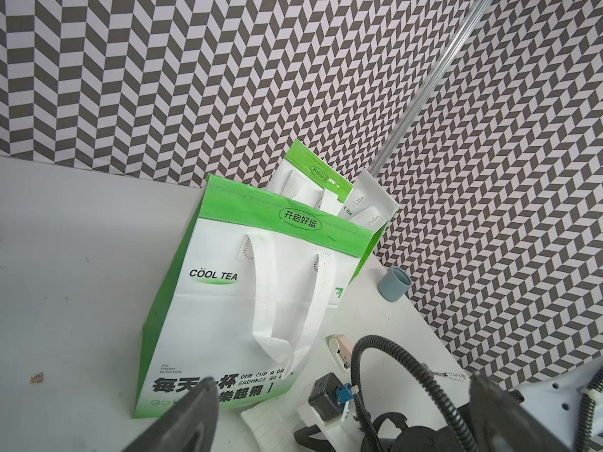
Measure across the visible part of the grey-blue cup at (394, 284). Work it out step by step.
Actual size ≈ 10.1 cm
Edge pixels: (384, 297), (405, 271)
Size in the image = sqrt((405 - 384)^2 + (297 - 271)^2) = 33 px
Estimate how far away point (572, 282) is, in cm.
61.7
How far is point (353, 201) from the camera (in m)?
0.55
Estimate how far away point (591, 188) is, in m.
0.60
